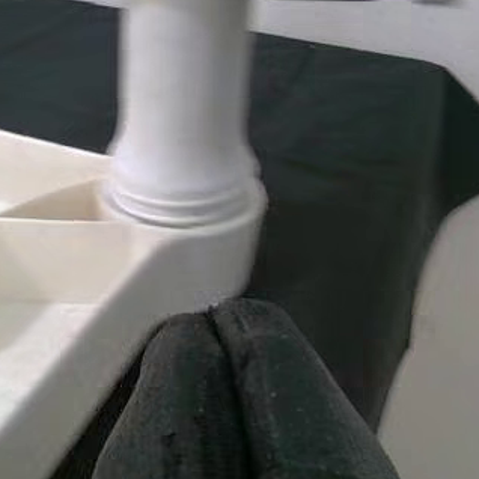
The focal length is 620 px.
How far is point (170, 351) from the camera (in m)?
0.08
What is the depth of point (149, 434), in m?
0.07
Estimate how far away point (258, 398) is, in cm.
6.9
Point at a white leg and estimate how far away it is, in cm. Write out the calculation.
Location: (186, 169)
Edge pixels: (121, 83), (247, 83)
Size in the image = 247 - 121 = 126 px
Physical size ≈ 4.7 cm
Depth = focal length × physical size / size in the image = 620 × 4.7 / 126 = 23.1 cm
